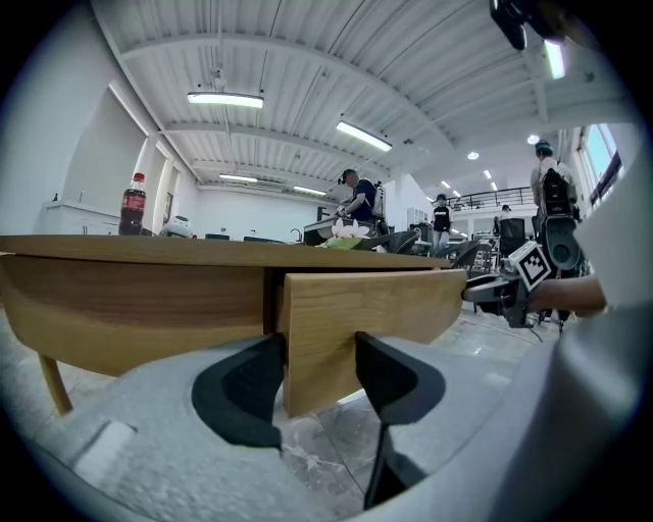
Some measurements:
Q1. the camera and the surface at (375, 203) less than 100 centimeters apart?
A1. no

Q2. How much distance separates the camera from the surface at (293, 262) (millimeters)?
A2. ~109 millimeters

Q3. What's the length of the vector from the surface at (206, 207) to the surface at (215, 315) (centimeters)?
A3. ~609.8 centimeters

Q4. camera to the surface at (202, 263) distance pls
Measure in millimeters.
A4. ~81 millimeters

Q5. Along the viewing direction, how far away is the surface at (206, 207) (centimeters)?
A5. ~442.9 centimeters

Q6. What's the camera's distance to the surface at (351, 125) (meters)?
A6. ~2.086 meters

